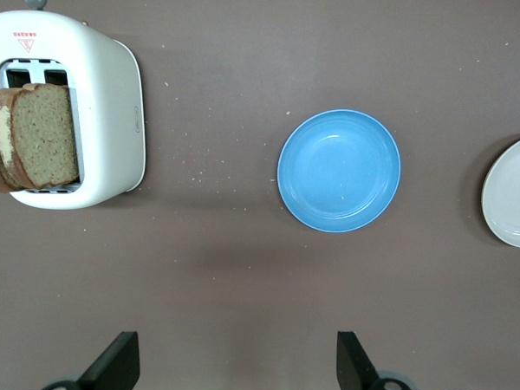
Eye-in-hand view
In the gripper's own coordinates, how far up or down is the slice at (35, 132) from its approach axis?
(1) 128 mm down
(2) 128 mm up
2
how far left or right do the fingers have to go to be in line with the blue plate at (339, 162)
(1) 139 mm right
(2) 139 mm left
1
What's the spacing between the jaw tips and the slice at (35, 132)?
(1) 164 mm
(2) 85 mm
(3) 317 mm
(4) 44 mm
3
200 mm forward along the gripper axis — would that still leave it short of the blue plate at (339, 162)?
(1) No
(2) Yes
2
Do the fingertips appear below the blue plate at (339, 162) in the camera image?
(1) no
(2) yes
2
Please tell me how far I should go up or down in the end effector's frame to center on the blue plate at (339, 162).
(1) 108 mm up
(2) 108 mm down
1
